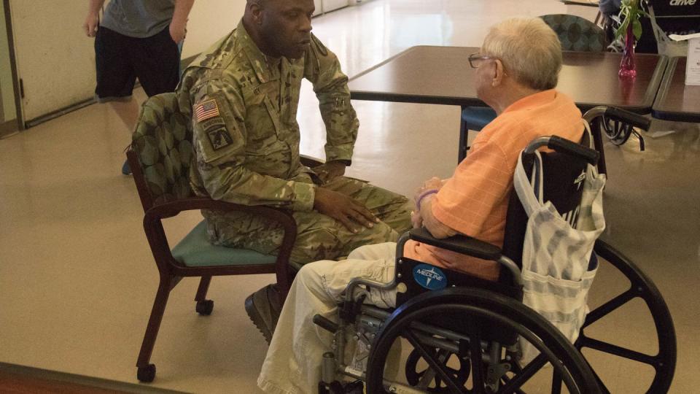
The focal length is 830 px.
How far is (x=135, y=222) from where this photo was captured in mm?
3879

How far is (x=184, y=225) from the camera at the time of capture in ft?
12.6

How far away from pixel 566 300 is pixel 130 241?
2.33 meters

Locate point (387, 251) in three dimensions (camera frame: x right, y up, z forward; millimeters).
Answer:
(105, -151, 2301)

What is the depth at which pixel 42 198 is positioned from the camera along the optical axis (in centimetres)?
416

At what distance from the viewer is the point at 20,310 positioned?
10.1 feet

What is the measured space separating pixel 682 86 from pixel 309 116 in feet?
10.0

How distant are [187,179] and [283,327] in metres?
0.63

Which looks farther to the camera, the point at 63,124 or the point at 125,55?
the point at 63,124

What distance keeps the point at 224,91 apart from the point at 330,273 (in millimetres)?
618

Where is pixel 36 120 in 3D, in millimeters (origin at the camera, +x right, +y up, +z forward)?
(-2088, 512, 5496)

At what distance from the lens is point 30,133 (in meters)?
5.27

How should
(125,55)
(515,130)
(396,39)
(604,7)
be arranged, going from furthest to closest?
(396,39) > (604,7) > (125,55) > (515,130)

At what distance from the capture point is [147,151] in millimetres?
2387

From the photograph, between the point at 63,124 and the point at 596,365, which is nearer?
the point at 596,365

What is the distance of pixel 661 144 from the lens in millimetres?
4973

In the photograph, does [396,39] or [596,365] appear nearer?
[596,365]

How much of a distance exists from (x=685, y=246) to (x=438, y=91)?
130cm

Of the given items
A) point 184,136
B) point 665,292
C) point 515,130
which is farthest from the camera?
point 665,292

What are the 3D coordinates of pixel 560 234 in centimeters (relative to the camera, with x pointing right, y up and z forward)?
(45, -8, 177)

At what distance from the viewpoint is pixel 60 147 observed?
16.4 feet

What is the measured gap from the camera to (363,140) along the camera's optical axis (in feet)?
17.1

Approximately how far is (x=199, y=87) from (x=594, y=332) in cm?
158
